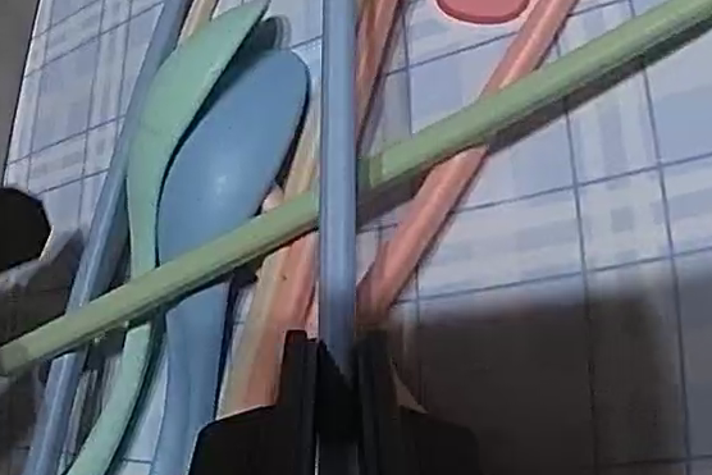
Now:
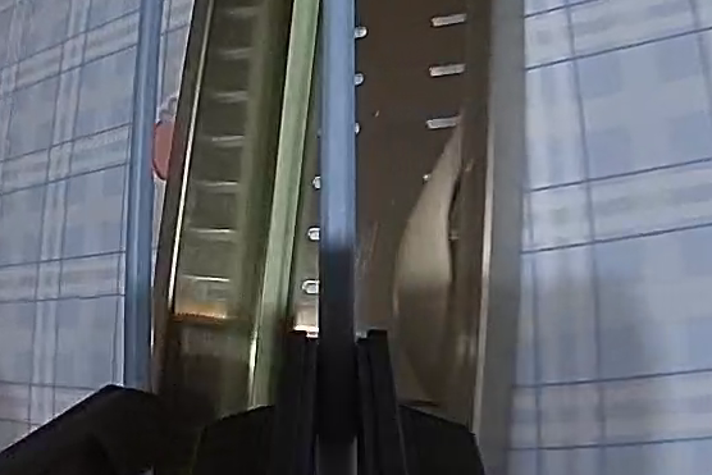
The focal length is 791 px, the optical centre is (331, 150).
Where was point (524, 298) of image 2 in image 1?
out of view
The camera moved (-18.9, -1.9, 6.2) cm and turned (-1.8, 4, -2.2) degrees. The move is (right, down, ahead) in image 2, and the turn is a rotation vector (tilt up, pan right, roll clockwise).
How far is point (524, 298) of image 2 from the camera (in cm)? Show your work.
In image 1: out of view, so can't triangulate
Estimated depth ≈ 19.5 cm
